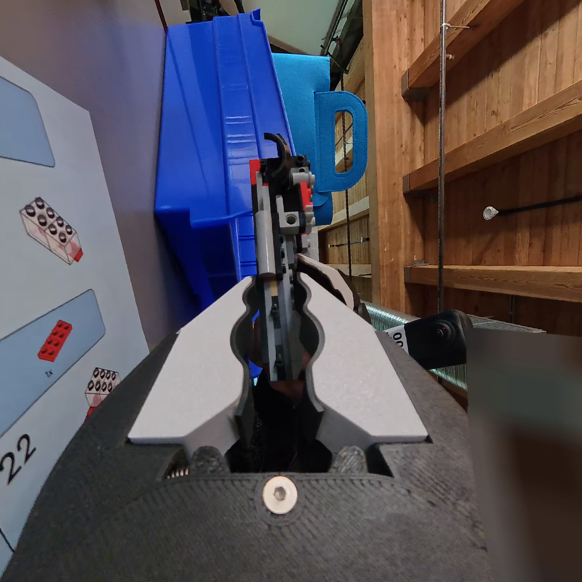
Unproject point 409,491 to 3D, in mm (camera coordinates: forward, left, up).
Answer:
(50, -21, -37)

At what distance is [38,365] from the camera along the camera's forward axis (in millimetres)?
69

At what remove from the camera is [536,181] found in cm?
257.9

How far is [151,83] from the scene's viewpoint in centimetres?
22.2

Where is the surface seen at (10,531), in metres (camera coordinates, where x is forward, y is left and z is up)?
(0.055, 0.061, -0.052)

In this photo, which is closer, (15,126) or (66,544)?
(66,544)

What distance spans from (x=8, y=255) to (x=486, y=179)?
3823 millimetres

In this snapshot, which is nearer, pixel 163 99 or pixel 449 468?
pixel 449 468

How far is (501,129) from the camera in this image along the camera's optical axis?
2.543 m

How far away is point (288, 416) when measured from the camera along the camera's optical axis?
24.0 centimetres

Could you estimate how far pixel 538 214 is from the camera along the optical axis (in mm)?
2568

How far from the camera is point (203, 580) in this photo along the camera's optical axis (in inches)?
1.50

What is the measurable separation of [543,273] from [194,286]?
9.327ft

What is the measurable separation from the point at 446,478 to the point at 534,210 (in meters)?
3.367

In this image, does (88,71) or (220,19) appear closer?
(88,71)

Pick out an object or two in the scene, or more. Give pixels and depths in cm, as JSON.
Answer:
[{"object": "instruction booklet", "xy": [18, 262], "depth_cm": 6.7}, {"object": "lego model", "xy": [279, 233], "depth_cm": 13.9}]

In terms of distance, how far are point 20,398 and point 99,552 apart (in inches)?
1.72

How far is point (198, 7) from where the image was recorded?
10.655ft
